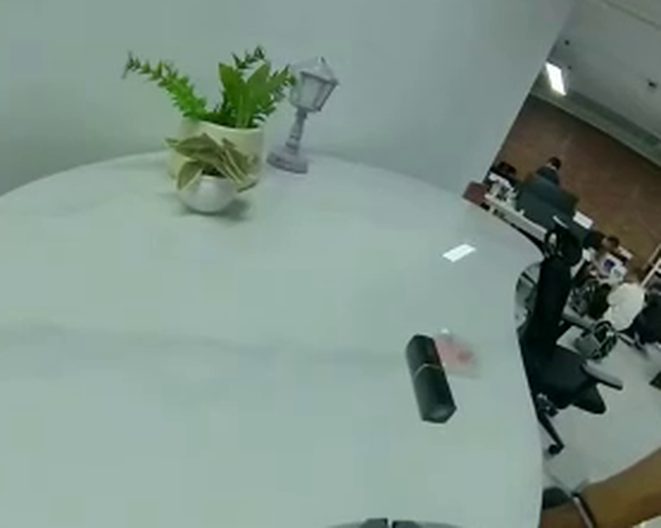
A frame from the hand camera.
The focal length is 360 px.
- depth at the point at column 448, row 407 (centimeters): 21.9
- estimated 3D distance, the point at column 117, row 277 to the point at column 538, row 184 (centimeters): 387.0
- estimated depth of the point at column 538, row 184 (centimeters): 330.5
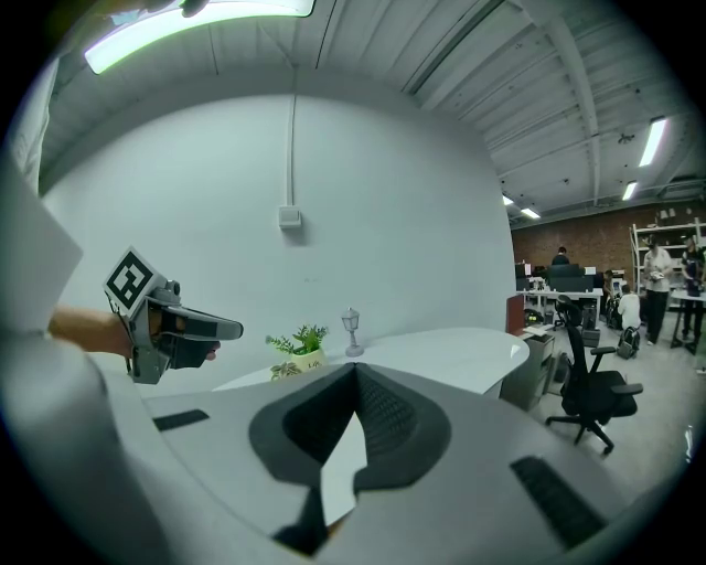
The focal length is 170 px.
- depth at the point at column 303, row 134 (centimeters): 67.8
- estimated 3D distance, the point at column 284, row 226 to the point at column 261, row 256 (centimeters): 15.3
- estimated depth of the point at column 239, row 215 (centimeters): 59.8
